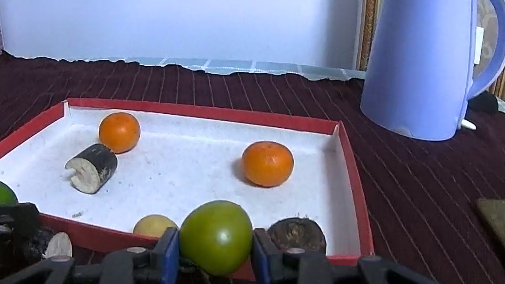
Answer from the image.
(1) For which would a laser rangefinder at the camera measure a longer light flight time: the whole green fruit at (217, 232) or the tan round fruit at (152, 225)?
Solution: the tan round fruit
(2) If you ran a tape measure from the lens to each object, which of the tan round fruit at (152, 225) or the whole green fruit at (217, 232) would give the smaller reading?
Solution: the whole green fruit
